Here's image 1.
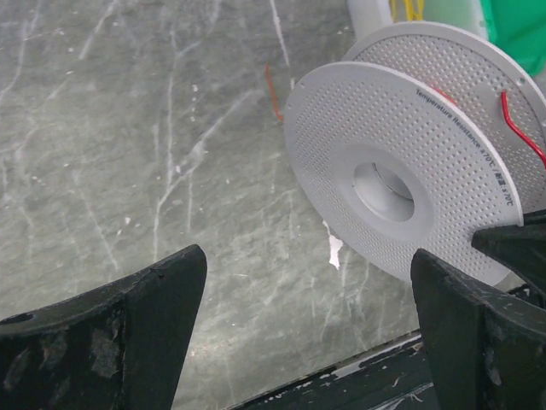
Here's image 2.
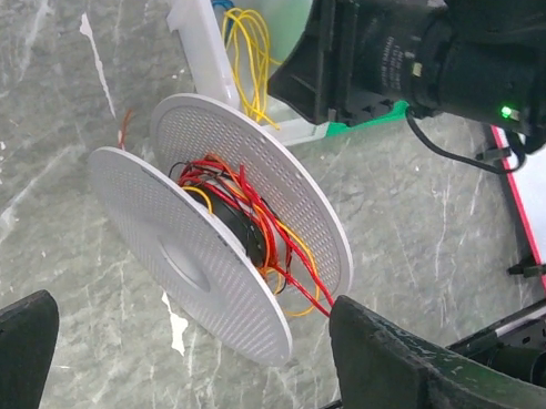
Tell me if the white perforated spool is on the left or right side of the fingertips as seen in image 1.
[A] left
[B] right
[B]
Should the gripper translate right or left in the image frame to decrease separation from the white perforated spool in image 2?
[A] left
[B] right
[A]
